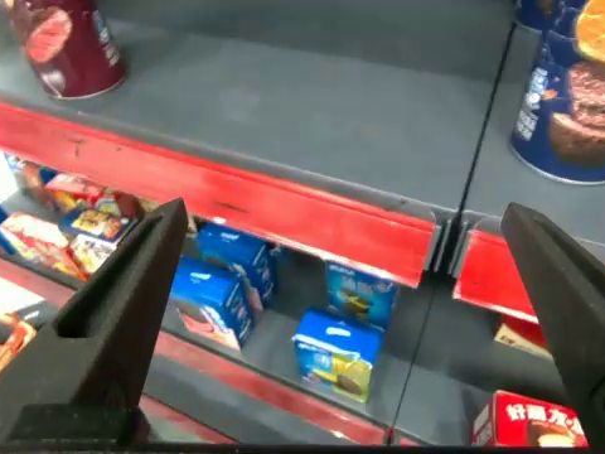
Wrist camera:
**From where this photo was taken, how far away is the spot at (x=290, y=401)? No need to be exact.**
It's roughly 53 cm from the lens.

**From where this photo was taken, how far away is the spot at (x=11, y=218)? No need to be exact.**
It's roughly 65 cm from the lens.

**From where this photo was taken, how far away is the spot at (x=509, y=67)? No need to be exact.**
It's roughly 30 cm from the lens.

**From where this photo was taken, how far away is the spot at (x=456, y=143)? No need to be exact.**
It's roughly 25 cm from the lens.

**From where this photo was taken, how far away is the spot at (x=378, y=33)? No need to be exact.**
It's roughly 35 cm from the lens.

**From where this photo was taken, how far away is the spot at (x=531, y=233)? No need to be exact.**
It's roughly 10 cm from the lens.

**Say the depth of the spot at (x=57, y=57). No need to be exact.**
30 cm, roughly.

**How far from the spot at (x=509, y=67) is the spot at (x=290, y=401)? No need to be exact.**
45 cm

